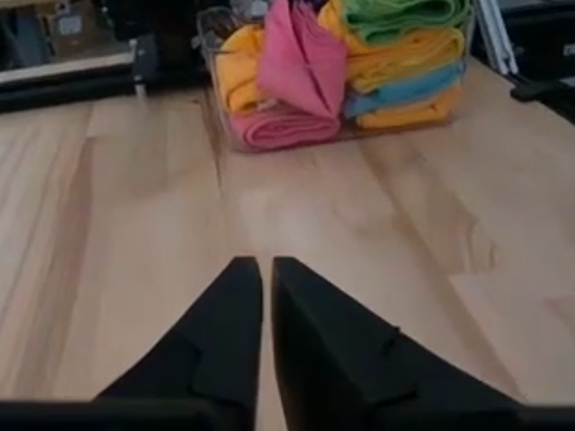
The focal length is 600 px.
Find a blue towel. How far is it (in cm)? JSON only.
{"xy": [402, 91], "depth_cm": 56.7}
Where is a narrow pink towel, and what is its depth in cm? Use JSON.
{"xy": [274, 128], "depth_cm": 57.3}
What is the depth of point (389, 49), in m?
0.549
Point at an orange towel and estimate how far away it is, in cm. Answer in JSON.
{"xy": [237, 61], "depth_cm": 60.5}
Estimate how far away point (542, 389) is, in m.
0.312
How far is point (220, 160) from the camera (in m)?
0.579
